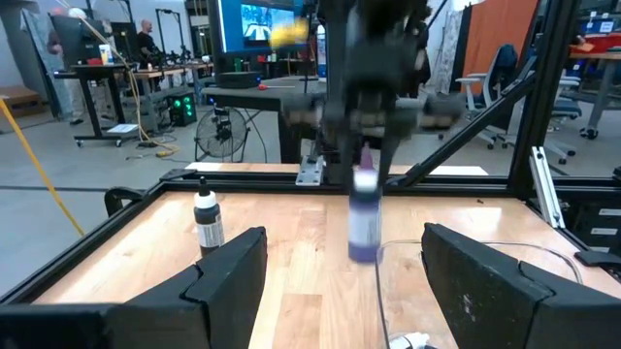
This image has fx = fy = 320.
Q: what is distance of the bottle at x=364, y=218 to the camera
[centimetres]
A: 34 centimetres
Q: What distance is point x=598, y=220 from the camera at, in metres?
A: 0.61 metres
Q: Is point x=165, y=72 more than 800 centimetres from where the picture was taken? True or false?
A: False
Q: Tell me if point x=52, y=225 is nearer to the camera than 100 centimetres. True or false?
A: False
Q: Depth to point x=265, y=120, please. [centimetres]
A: 351 centimetres
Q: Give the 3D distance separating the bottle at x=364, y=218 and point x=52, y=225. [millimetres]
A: 2638 millimetres
